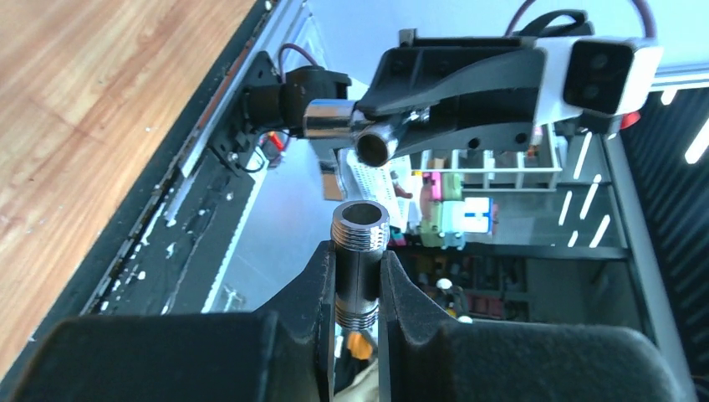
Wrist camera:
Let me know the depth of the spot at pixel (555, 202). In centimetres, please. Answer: It's about 436.5 centimeters away.
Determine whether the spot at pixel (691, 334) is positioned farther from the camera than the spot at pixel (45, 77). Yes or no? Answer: Yes
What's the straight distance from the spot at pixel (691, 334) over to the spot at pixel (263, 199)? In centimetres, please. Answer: Somewhere around 421.7 centimeters.
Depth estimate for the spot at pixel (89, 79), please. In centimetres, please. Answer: About 30.6 centimeters from the camera.
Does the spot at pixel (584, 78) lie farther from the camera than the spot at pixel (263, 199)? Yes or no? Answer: No
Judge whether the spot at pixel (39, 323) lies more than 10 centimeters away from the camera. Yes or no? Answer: Yes
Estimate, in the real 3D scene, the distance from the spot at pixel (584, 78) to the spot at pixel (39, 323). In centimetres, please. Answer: They're about 42.3 centimeters apart.
